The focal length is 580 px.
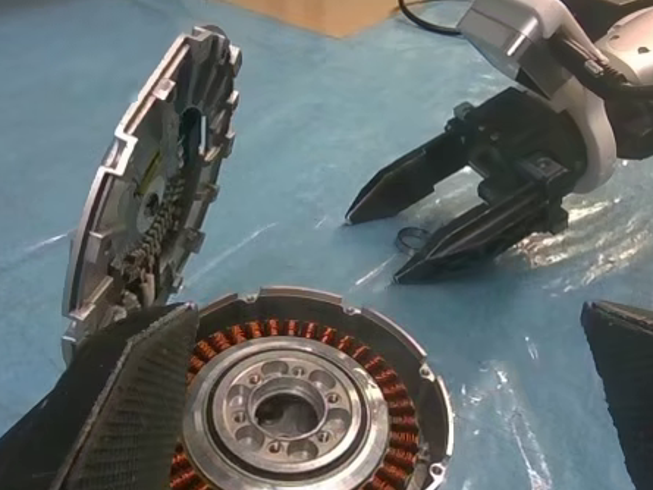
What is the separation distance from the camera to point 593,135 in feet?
0.80

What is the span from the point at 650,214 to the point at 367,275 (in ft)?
0.65

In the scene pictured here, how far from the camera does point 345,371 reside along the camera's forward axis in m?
0.18

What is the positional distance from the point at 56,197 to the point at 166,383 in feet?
0.75

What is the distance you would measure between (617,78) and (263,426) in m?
0.18

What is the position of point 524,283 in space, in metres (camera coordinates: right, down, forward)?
(0.095, 0.019, 0.273)

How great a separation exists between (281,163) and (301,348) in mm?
174

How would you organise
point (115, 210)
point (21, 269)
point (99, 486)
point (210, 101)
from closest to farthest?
1. point (99, 486)
2. point (115, 210)
3. point (210, 101)
4. point (21, 269)

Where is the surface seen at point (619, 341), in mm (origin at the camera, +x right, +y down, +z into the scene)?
(46, 15, 89)

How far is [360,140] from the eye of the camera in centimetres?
37.5

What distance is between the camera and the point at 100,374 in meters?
0.07

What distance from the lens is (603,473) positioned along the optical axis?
7.59 inches

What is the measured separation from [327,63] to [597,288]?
11.66 inches

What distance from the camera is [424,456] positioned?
16.0 centimetres

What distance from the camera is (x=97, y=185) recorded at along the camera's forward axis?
0.10m

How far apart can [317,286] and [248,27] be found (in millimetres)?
359

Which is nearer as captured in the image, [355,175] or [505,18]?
[505,18]

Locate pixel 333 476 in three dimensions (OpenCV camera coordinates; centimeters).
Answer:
(0.2, 6.2, 15.1)

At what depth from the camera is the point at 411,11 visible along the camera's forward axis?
0.64m

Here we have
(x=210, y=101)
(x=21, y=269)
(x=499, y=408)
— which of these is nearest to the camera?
(x=210, y=101)

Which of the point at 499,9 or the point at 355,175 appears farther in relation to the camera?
the point at 355,175

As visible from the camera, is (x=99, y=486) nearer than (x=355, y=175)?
Yes

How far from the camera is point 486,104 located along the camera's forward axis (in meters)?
0.27
